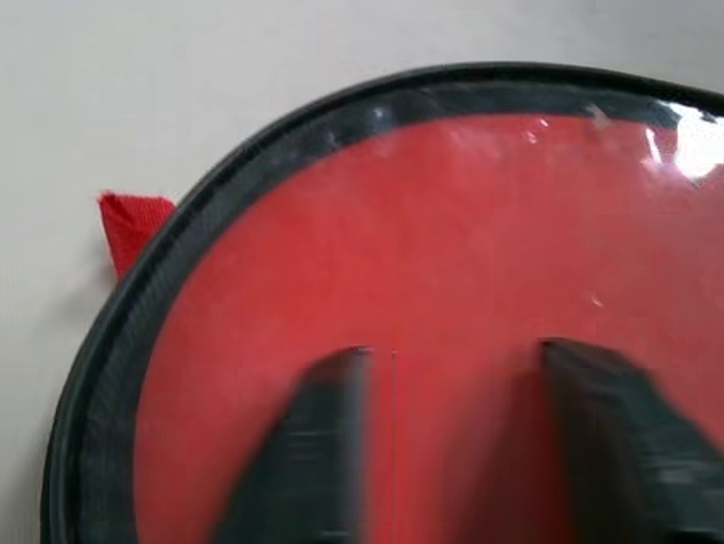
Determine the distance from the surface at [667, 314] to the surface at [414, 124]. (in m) 0.063 m
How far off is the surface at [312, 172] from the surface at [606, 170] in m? 0.063 m
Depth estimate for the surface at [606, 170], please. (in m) 0.133 m
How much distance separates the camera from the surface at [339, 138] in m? 0.128 m
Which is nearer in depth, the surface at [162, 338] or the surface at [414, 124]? the surface at [162, 338]
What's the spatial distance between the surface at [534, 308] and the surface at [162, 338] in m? 0.063 m
